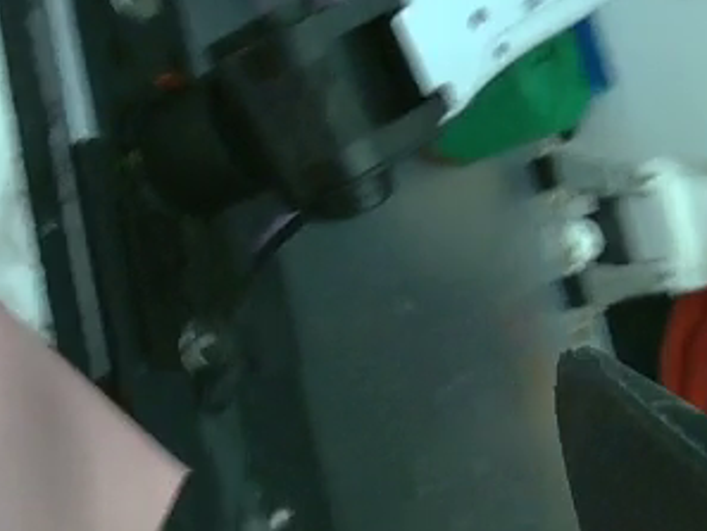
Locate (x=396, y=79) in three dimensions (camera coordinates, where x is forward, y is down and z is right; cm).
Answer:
(38.0, -7.6, 1.7)

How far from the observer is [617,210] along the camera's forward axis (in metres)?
0.88

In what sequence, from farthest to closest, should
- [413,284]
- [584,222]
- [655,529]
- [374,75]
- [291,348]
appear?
[584,222], [413,284], [291,348], [374,75], [655,529]

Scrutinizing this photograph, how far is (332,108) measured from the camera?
36.4 cm

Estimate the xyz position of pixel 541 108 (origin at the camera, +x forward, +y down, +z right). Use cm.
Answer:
(63.6, -10.7, 12.8)

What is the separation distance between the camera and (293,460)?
50.0 centimetres

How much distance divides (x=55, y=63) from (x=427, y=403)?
0.33 m

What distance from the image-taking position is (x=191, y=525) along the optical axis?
433 mm

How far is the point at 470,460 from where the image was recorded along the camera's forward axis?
2.152 ft

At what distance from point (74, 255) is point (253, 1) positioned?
0.764ft

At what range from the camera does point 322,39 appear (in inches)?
14.21

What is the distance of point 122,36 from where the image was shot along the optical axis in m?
0.46

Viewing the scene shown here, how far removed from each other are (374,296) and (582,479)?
0.47 metres

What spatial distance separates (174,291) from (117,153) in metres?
0.07

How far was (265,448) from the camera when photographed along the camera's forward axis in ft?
1.58

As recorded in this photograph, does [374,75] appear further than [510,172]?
No

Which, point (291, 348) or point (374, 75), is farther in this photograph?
point (291, 348)

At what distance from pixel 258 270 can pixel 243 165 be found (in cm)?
10.8

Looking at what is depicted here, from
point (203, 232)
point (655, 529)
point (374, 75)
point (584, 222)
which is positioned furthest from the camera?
point (584, 222)

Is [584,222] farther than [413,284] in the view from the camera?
Yes

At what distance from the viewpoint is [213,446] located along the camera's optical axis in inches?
17.85

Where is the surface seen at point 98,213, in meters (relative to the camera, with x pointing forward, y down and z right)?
(0.427, -0.024, -0.118)

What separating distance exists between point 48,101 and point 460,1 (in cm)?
19.1
